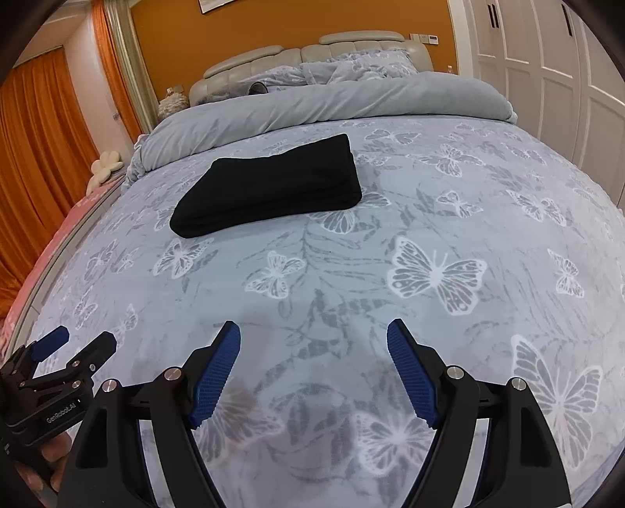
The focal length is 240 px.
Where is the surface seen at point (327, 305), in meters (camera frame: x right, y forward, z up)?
(0.013, 0.237, -0.042)

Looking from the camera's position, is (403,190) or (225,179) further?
(225,179)

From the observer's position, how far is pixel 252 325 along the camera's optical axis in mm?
237

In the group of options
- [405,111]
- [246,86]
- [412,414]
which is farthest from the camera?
[246,86]

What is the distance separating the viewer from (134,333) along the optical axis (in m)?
0.26

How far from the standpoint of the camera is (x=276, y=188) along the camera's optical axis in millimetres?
330

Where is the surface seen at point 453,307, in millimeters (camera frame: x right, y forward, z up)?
(133, 203, -43)

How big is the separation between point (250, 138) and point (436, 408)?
0.95 meters

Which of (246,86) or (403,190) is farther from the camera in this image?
(246,86)

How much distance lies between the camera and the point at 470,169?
1.215ft

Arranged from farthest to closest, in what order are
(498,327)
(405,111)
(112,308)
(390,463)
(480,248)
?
(405,111), (112,308), (480,248), (498,327), (390,463)

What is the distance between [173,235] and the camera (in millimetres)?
412

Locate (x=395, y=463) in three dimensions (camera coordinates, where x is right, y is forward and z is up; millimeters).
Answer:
(59, 123, -145)

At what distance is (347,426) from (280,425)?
0.05 m

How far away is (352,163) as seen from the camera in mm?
333

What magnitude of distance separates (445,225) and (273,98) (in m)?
0.85

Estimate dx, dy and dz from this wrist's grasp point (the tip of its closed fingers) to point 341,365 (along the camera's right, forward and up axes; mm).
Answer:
(22, 62, -50)

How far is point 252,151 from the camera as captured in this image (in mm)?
664

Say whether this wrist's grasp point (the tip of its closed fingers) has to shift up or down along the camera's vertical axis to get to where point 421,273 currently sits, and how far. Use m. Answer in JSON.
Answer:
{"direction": "up", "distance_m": 0.025}

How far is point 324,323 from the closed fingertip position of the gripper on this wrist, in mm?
97

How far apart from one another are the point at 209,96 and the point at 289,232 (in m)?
1.27

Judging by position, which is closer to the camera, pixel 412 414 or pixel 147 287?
pixel 412 414

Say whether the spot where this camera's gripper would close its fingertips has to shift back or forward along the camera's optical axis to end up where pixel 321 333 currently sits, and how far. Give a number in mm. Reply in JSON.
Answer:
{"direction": "forward", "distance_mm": 88}

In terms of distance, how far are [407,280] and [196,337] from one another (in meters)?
0.24

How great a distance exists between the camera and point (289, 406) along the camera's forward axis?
0.567 feet

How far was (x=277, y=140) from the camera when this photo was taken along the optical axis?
0.69m

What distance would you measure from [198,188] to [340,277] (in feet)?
1.06
